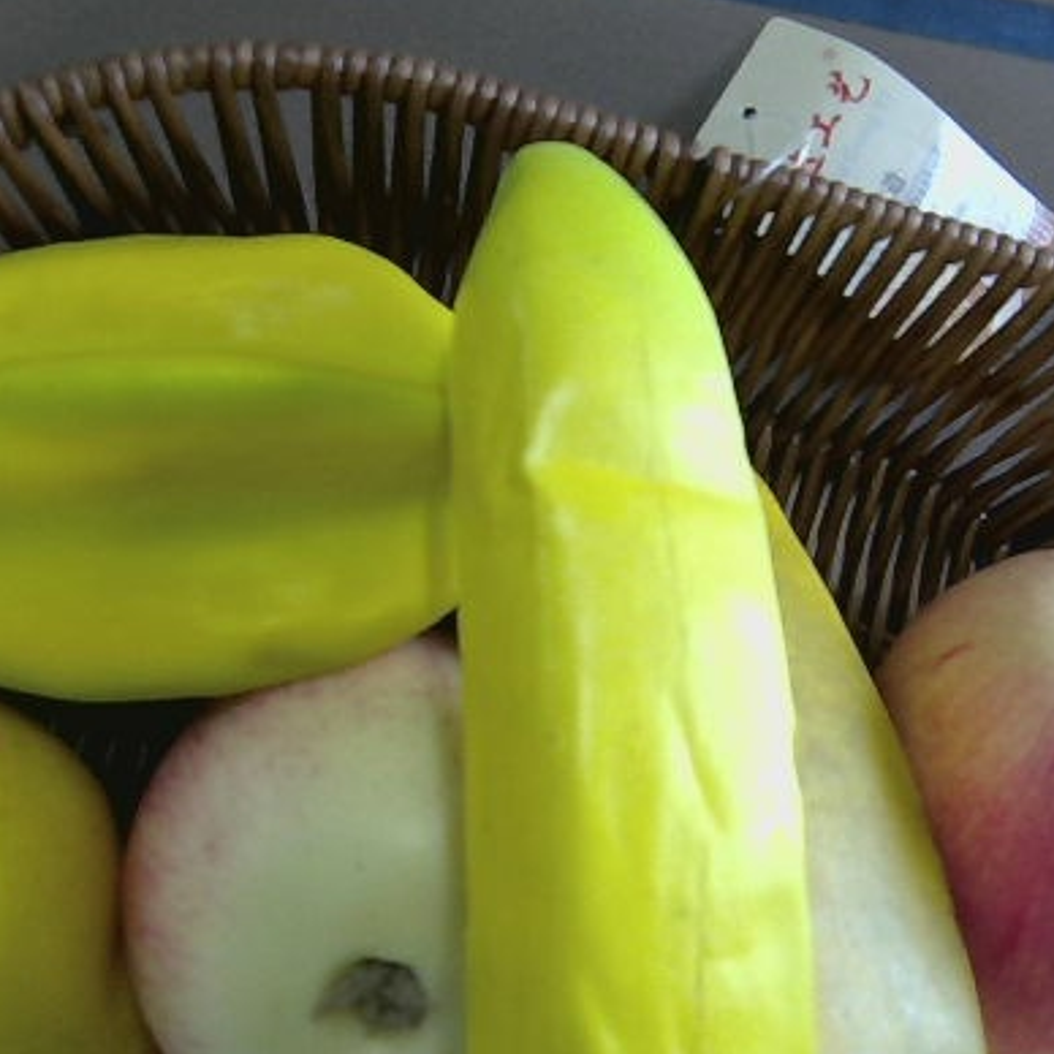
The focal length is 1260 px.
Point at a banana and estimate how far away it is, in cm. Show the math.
Position in the image: (639, 919)
Endpoints: (465, 690), (785, 684)
Span in pixels = √((785 - 465)² + (690 - 684)²) = 320 px
Actual span ≈ 3.1 cm
Depth = focal length · actual span / span in pixels = 1260 · 3.1 / 320 = 12.2 cm
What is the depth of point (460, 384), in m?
0.13
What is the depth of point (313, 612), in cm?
17.4
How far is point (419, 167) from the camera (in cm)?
19.8
